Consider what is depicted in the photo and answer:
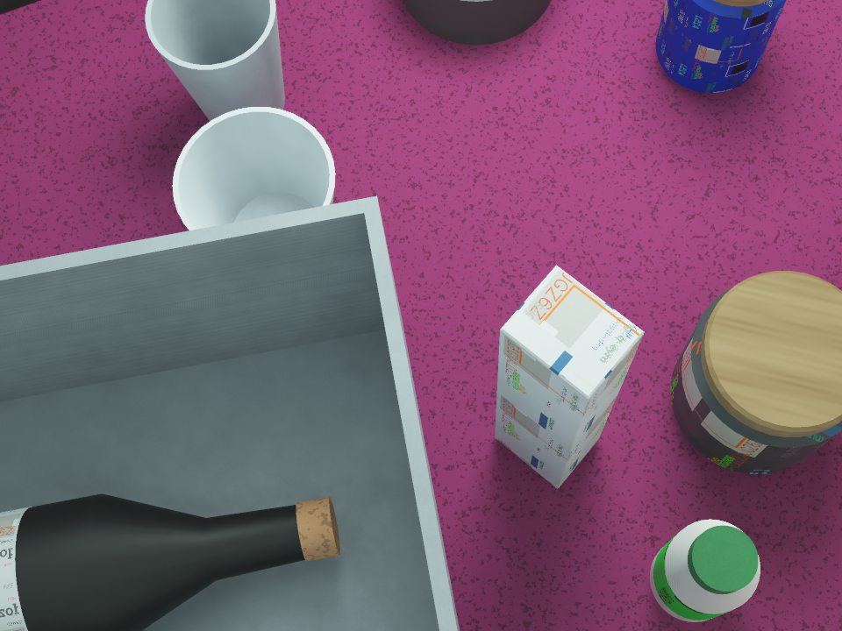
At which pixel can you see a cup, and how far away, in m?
(252, 168), 0.687 m

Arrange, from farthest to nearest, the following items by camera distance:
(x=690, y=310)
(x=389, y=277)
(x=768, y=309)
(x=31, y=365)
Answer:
(x=690, y=310) > (x=31, y=365) > (x=768, y=309) > (x=389, y=277)

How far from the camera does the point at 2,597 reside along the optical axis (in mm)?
570

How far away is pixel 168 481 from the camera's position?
0.66 meters

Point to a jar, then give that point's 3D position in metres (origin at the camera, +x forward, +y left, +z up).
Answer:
(763, 373), at (0.570, -0.163, -0.028)

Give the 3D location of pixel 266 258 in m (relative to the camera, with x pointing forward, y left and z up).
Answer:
(0.553, 0.072, 0.026)

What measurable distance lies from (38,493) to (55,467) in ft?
0.06

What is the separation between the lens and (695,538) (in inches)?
22.20

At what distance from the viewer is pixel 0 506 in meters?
0.66

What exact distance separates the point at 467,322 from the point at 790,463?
0.19m

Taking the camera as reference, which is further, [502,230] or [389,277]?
[502,230]

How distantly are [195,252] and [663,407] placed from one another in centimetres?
28.1

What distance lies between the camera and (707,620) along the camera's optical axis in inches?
24.64

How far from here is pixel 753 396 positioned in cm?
56.7

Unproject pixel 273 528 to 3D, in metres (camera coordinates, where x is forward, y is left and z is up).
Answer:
(0.597, 0.074, -0.107)

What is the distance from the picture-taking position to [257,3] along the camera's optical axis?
26.54 inches

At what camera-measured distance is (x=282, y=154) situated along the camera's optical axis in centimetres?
67.6

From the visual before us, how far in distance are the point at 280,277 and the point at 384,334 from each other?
11.8 centimetres

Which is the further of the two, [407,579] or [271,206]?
[271,206]
